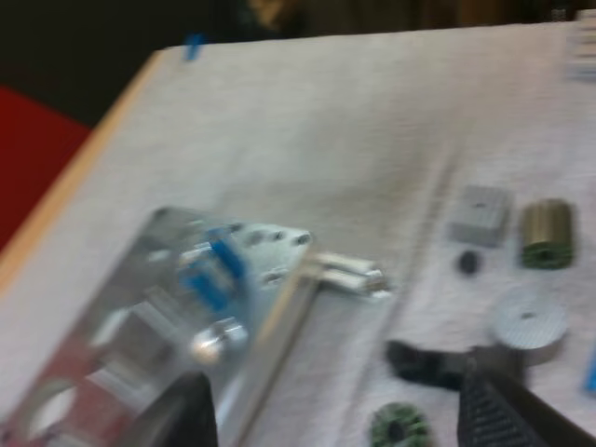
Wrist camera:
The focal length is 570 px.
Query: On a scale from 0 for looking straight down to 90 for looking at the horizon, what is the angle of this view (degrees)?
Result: 44
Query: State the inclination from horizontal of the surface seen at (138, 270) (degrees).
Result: 2
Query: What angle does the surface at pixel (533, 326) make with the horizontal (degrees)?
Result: 6
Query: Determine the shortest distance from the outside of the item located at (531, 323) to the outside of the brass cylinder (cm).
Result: 2.5
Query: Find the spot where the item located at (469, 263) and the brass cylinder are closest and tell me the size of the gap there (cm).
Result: 3.1
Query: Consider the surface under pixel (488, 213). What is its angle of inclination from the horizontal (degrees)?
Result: 2
